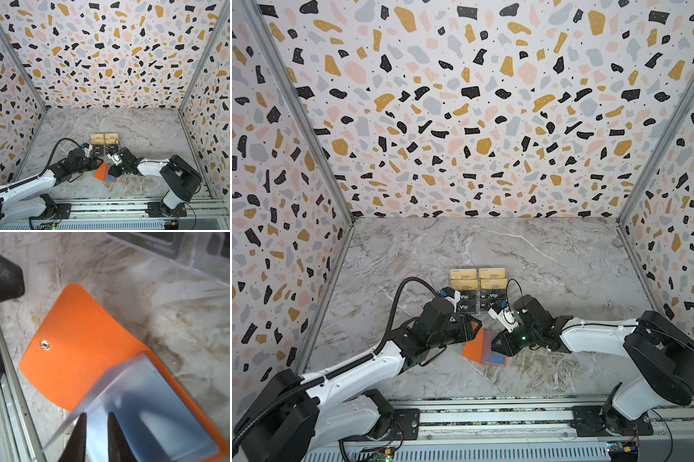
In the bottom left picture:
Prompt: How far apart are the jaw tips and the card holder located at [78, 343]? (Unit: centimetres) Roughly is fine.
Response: That's about 5cm.

